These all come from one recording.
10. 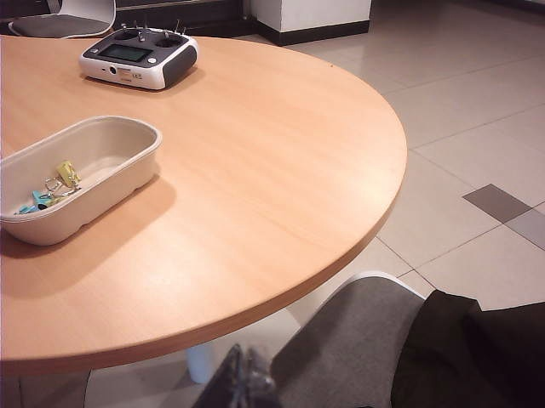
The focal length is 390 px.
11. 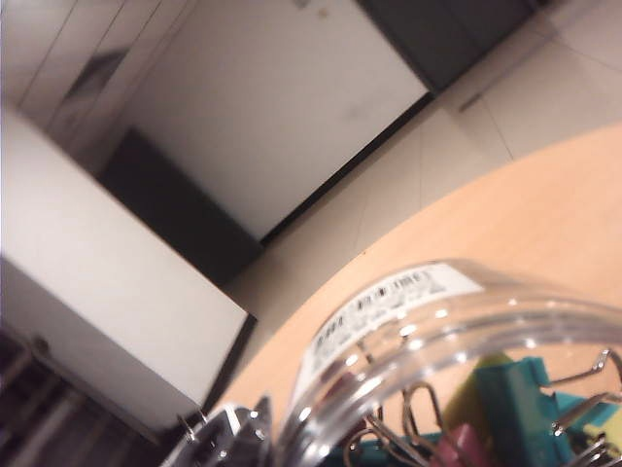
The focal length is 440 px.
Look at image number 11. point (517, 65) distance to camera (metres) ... 3.55
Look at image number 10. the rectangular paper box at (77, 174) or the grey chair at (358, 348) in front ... rectangular paper box
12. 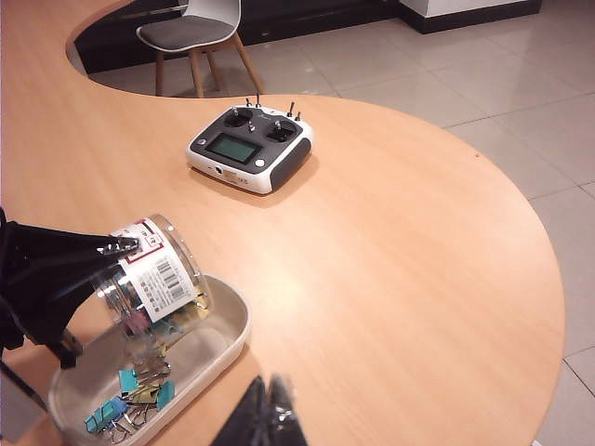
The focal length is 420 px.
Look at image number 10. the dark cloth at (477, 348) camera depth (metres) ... 0.55
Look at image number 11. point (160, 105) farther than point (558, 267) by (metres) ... 4.67
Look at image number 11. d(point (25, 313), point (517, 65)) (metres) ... 4.03
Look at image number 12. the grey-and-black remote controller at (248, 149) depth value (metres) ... 0.64
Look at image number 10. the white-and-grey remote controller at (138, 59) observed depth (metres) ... 0.64
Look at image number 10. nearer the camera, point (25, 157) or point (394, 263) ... point (25, 157)
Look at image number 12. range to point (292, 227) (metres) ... 0.58
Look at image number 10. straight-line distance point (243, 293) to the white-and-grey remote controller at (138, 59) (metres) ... 0.49
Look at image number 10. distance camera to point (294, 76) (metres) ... 0.72
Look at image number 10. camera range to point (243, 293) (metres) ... 0.33
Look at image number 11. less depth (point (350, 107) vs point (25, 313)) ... point (25, 313)
